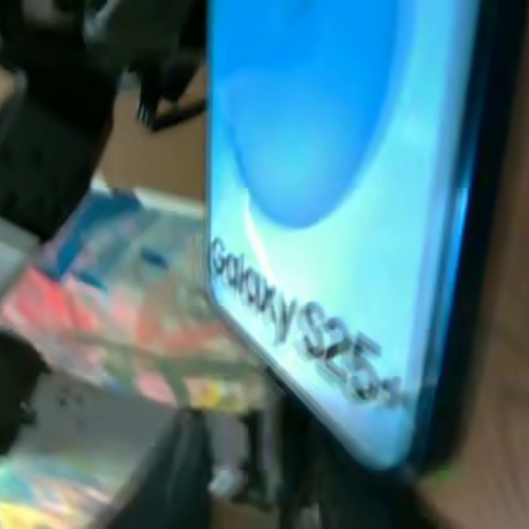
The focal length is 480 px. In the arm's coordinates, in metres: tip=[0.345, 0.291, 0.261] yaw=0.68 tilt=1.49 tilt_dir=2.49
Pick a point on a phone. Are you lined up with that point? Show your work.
Phone: pixel (360, 94)
Where the gripper would land if lowered straight down: right of the picture
Offset right in the picture ≈ 0.068 m, after correcting for the viewing angle (in raw pixels, the point is left of the landing spot)
Offset up in the picture ≈ 0.004 m
Picture right, in the arm's axes = (cos(yaw), sin(yaw)) = (cos(0.68), sin(0.68)) = (0.778, 0.629)
Picture up, in the arm's axes = (-sin(yaw), cos(yaw)) = (-0.629, 0.778)
Move = offset right × picture right + offset up × picture up = 0.068 × (0.778, 0.629) + 0.004 × (-0.629, 0.778) = (0.050, 0.046) m
New position = tip + move = (0.345, 0.291) + (0.050, 0.046) = (0.395, 0.337) m
Length of the move = √(0.050² + 0.046²) = 0.068 m
Lined up (within 0.02 m)? 0.068 ≥ 0.02, so no
